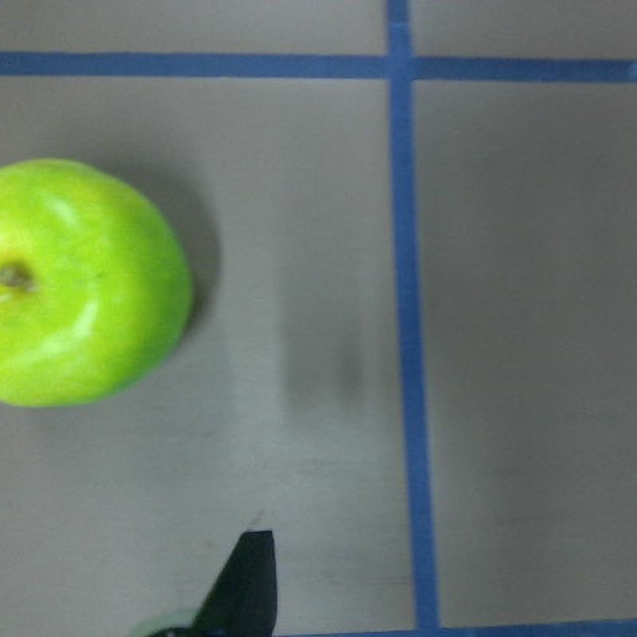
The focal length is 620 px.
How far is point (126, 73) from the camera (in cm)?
24.4
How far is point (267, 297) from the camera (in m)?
0.25
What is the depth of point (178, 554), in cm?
25.0
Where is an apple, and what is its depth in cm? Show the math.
Location: (86, 279)
Opposite edges: (87, 165), (87, 402)
Span in the image = 402 − 165 = 237 px
Actual span ≈ 7.8 cm
Depth = focal length × actual span / span in the image = 620 × 7.8 / 237 = 20.4 cm
